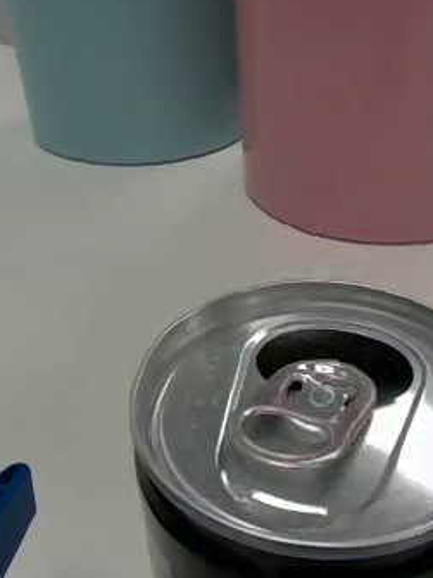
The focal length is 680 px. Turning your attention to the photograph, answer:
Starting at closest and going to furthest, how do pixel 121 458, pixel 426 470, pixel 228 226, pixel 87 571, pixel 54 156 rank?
pixel 426 470 < pixel 87 571 < pixel 121 458 < pixel 228 226 < pixel 54 156

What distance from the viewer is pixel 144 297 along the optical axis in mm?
297

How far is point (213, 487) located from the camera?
0.266 feet

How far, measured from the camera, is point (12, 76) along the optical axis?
0.588m

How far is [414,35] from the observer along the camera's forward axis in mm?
271

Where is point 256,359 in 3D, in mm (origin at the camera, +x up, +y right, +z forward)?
(-10, 6, 101)

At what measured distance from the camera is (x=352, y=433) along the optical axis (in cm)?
8.7

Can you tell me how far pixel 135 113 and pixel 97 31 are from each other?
0.049 m

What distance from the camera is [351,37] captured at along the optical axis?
0.913ft

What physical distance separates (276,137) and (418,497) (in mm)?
269

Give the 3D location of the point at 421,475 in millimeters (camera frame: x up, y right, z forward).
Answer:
(-23, 25, 80)

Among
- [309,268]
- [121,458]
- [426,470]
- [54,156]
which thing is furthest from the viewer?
[54,156]

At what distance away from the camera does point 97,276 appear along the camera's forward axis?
0.314 meters

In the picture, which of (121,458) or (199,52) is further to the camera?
(199,52)

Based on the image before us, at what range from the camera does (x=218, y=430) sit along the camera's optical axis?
0.293 feet

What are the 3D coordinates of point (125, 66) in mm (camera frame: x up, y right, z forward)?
(125, -51, 386)

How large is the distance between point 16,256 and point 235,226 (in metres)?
0.107

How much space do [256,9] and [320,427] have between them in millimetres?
260

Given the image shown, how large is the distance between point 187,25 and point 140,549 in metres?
0.290

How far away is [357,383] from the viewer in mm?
95

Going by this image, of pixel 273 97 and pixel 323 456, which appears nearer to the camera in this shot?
pixel 323 456

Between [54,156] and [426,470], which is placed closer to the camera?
[426,470]
